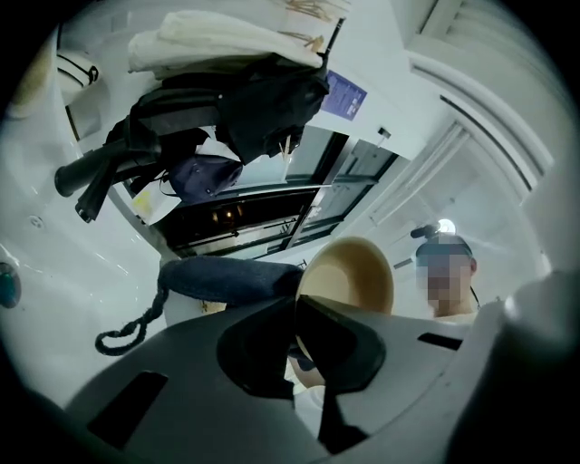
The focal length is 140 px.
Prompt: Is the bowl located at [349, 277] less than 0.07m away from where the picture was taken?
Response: No

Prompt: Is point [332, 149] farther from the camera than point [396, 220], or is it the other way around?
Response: Point [396, 220]

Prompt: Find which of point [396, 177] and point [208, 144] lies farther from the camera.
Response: Point [396, 177]

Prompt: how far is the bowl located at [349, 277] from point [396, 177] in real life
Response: 3.51m

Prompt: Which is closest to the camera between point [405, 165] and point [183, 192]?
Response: Point [183, 192]

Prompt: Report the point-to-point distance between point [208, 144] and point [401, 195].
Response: 3.79m

